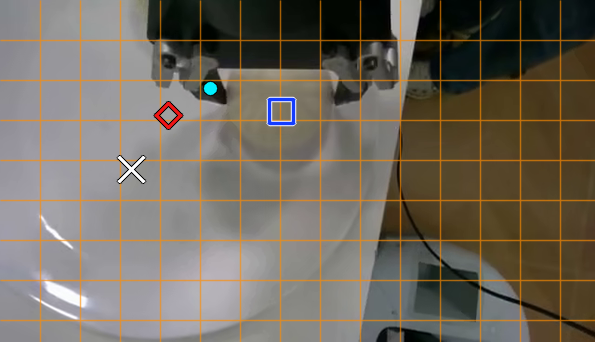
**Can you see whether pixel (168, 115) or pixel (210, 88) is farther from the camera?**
Pixel (168, 115)

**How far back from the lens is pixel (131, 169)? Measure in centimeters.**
Around 23.9 cm

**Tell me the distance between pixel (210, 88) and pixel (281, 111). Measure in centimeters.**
Around 5.4 cm

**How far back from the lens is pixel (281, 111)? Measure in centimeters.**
Around 22.9 cm

